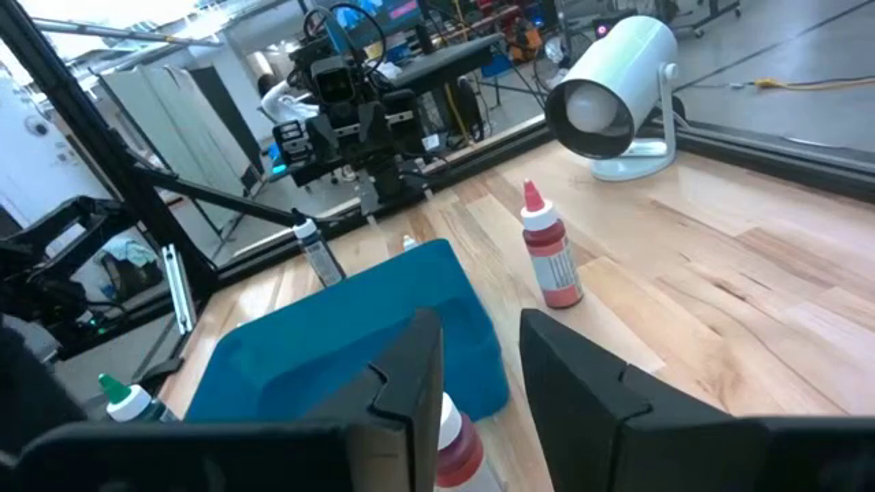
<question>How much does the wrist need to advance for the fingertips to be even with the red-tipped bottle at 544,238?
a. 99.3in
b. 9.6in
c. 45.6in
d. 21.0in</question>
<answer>b. 9.6in</answer>
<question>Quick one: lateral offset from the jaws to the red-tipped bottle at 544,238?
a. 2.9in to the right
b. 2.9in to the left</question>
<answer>a. 2.9in to the right</answer>
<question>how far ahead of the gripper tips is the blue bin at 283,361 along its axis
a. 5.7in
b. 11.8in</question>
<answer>b. 11.8in</answer>
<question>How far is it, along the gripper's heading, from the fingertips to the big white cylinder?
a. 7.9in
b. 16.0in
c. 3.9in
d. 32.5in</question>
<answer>b. 16.0in</answer>
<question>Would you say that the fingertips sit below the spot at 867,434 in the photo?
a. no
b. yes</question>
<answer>a. no</answer>
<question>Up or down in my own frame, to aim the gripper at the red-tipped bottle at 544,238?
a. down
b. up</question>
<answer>a. down</answer>
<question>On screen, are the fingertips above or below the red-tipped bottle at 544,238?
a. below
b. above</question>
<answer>a. below</answer>
